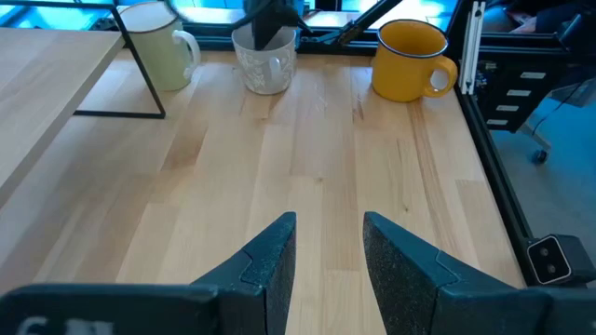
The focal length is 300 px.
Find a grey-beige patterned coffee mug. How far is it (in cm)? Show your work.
Pixel: (267, 65)
Edges: (238, 59), (295, 59)
Span in the image = 295 − 238 = 57 px
Real span ≈ 9.4 cm
Depth = focal length × real span ÷ span in the image = 300 × 9.4 ÷ 57 = 49.5 cm
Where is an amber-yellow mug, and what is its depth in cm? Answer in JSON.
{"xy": [413, 41], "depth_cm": 51.4}
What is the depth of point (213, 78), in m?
0.575
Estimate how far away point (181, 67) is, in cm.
52.2
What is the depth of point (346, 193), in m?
0.421
